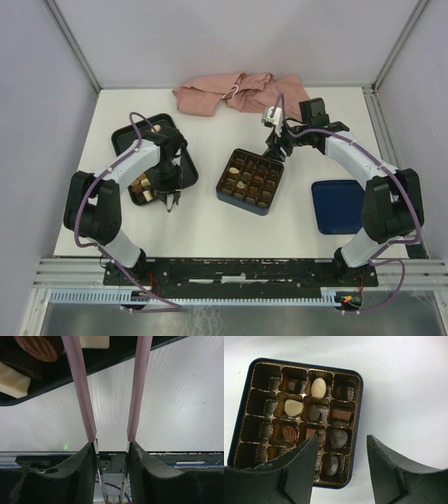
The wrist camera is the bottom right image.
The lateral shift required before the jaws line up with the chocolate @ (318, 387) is 4.1 cm left.
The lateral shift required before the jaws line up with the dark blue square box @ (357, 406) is 2.4 cm right.
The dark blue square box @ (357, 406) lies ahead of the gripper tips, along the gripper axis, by 8.4 cm.
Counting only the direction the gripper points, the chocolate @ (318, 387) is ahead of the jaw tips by 12.6 cm.
